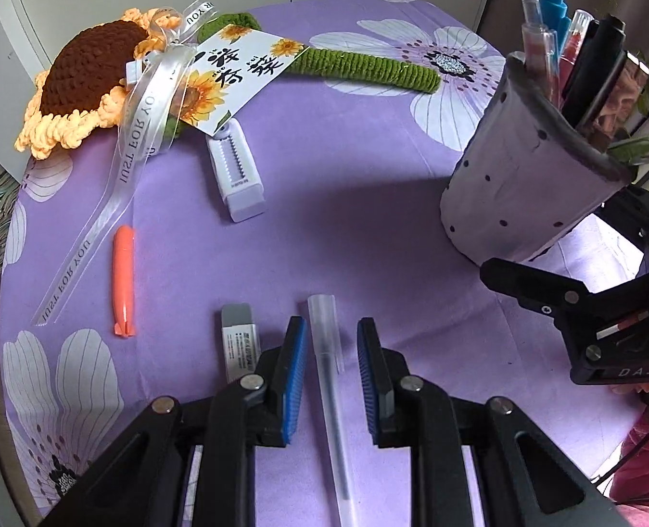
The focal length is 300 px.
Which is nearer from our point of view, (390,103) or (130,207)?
(130,207)

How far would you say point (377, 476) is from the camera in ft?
0.37

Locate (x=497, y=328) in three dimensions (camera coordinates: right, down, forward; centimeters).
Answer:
(9.3, 3.6, 13.7)

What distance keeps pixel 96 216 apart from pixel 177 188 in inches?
2.78

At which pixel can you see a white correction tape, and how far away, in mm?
[236,171], 157 mm

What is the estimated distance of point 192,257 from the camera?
152 mm

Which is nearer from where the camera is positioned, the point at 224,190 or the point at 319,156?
the point at 224,190

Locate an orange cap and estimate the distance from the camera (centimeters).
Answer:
(123, 287), 13.7 centimeters

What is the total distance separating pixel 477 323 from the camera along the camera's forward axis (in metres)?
0.14

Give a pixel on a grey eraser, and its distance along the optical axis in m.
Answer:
[239,342], 0.126 m

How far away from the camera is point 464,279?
147 millimetres

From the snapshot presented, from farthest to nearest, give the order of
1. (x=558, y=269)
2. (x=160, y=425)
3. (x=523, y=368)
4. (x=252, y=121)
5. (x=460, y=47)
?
1. (x=460, y=47)
2. (x=252, y=121)
3. (x=558, y=269)
4. (x=523, y=368)
5. (x=160, y=425)

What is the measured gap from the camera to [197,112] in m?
0.16

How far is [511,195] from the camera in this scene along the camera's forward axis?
0.10 meters

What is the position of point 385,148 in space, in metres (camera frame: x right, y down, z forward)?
(0.040, -0.075, 0.180)

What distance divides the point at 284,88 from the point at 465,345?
220mm

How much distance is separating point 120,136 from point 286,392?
18.3 centimetres

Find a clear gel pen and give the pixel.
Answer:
[332, 400]

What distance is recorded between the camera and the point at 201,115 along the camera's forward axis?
164mm

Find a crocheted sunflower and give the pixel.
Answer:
(89, 78)

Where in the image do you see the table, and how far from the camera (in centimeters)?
[359,236], 15.7 centimeters

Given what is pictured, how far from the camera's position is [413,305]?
0.14 m

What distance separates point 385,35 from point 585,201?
0.919ft
